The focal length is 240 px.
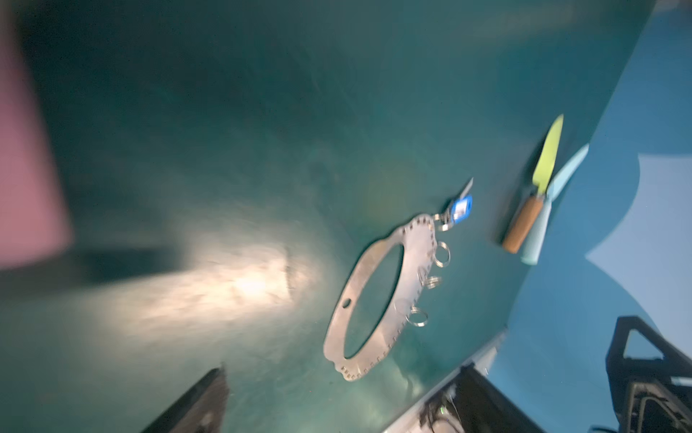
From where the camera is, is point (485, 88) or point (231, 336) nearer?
point (231, 336)

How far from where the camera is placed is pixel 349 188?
0.156 metres

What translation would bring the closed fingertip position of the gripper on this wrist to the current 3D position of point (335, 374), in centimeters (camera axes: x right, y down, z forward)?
(-0.5, 6.7, 13.4)

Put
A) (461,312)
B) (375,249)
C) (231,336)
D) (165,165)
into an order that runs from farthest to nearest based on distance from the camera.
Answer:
(461,312)
(375,249)
(231,336)
(165,165)

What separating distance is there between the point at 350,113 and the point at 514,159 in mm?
271

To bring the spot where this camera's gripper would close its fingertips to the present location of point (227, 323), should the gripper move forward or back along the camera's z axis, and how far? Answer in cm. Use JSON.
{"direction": "forward", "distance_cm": 4.4}

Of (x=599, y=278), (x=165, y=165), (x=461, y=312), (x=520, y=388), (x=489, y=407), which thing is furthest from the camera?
(x=520, y=388)

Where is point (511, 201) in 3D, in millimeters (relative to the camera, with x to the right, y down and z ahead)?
(245, -51, 348)

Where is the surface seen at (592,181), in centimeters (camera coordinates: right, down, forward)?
(54.8, -12.0, 52.7)

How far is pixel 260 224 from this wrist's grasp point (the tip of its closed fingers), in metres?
0.080

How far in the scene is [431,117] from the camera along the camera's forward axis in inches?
7.09

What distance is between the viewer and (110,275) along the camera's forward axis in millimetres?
97

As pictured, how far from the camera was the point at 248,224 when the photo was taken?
12.5cm

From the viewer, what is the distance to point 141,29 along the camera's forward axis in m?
0.079

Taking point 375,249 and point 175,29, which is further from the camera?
point 375,249

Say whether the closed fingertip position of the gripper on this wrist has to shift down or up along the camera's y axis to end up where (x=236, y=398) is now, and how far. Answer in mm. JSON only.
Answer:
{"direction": "down", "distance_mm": 48}

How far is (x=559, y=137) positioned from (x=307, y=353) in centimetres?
45.3

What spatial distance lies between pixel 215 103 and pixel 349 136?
0.236ft

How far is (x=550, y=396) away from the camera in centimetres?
63.2

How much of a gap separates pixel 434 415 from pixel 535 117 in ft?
1.658

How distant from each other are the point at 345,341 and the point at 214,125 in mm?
184

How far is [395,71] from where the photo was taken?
0.146m

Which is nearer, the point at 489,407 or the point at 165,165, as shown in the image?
the point at 489,407

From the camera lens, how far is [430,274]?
27.4 centimetres

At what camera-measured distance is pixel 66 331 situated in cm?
9.5

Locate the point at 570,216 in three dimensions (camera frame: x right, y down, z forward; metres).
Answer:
(0.531, -0.051, 0.558)

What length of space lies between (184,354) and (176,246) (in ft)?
0.192
